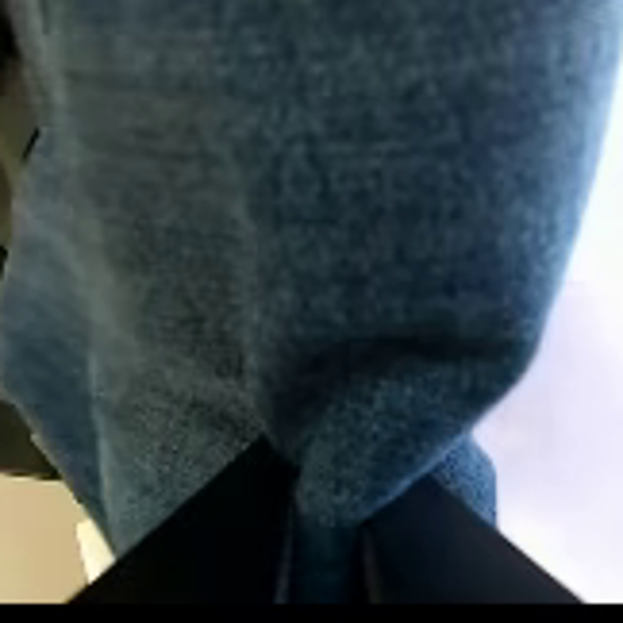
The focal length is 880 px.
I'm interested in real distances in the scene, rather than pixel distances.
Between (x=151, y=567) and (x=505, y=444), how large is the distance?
0.599 feet

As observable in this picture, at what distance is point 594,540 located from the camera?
0.25 m

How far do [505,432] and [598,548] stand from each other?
41 mm

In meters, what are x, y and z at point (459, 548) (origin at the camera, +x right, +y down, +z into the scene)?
(0.019, 0.031, 0.117)

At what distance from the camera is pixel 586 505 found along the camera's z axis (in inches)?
9.82

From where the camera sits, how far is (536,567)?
114 millimetres

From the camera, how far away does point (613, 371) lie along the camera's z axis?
0.23 meters

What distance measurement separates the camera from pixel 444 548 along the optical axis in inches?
4.61

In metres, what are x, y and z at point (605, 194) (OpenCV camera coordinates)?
(0.068, -0.027, 0.210)

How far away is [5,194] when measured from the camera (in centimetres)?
56.5

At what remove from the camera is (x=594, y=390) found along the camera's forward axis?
233 millimetres

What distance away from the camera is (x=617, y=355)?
22.3 centimetres

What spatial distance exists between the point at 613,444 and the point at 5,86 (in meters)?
0.44

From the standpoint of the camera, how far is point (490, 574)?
110 mm

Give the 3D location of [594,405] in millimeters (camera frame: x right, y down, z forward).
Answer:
(74, 25, 235)
